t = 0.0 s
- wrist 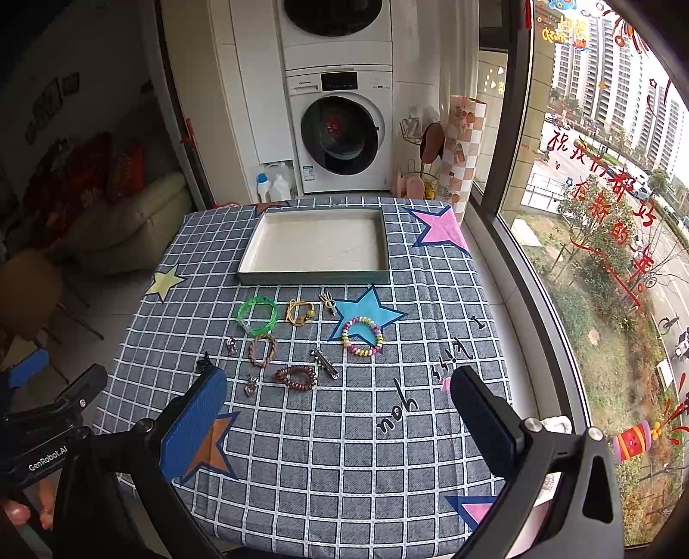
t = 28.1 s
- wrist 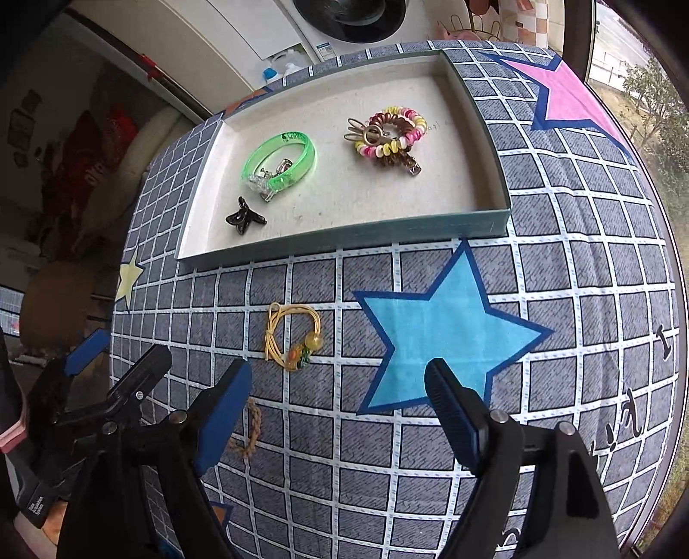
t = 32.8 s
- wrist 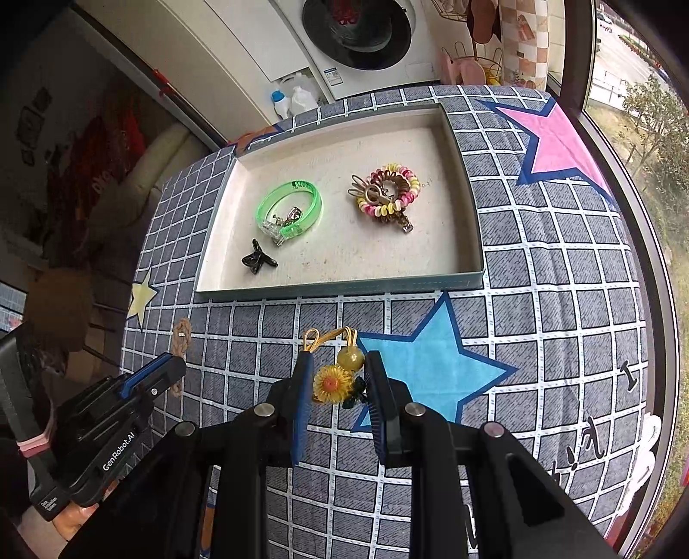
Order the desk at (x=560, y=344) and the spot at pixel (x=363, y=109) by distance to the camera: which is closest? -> the desk at (x=560, y=344)
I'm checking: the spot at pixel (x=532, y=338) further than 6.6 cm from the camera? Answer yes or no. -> yes
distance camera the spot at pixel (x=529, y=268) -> I'd say 17.9 cm.
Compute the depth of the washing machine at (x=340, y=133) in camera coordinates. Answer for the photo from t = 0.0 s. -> I'd estimate 127.7 cm.
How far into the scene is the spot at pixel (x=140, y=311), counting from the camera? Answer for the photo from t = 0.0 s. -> Close to 48.6 cm.
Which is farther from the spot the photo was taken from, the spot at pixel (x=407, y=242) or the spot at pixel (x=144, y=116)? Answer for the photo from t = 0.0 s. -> The spot at pixel (x=144, y=116) is the farther one.
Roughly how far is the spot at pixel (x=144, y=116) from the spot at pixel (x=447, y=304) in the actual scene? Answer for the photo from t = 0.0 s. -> I get 196.9 cm.
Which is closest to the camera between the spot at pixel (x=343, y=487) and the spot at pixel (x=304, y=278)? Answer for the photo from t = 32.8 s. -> That would be the spot at pixel (x=343, y=487).
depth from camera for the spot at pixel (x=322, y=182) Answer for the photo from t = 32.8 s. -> It's about 28.7 cm away.
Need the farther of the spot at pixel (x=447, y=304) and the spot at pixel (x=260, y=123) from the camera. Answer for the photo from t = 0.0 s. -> The spot at pixel (x=260, y=123) is further.
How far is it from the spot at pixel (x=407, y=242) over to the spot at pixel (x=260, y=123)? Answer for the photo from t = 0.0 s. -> It's about 135.2 cm.
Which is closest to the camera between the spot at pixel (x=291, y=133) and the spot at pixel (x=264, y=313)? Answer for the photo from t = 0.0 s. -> The spot at pixel (x=264, y=313).
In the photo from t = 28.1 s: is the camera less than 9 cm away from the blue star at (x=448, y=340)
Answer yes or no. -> no
